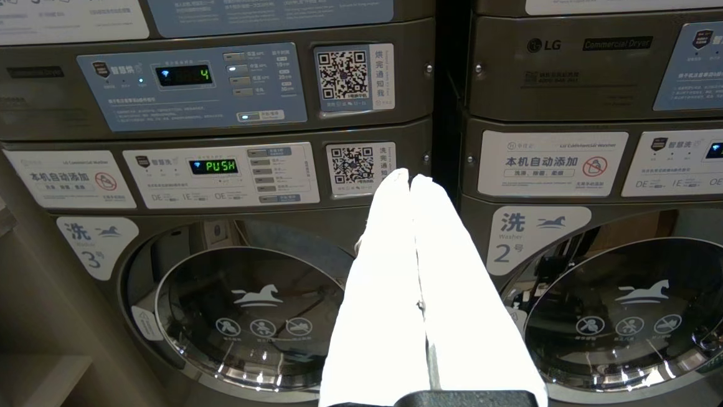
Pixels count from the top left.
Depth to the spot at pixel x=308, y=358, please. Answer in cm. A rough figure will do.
Estimated at 89 cm.

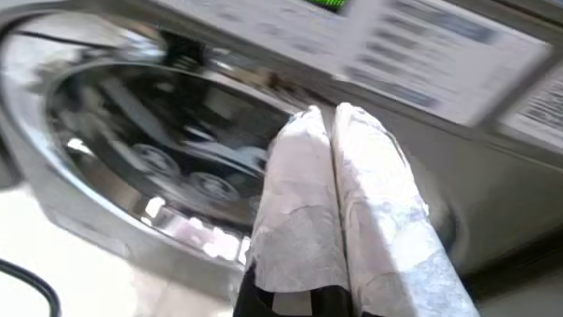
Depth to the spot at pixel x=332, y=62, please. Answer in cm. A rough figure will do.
Estimated at 41 cm.

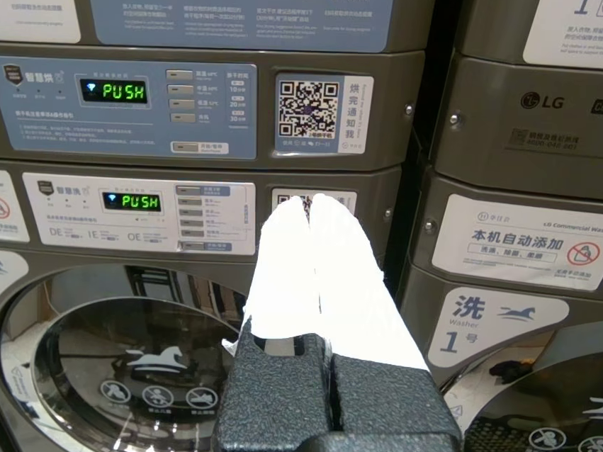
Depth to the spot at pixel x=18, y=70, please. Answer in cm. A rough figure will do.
Estimated at 45 cm.

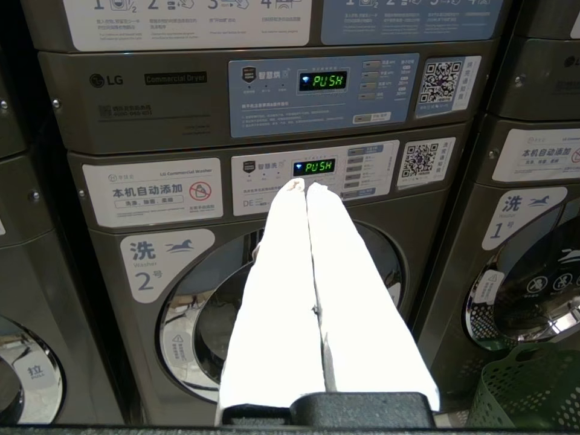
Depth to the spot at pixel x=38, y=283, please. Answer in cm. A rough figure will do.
Estimated at 62 cm.

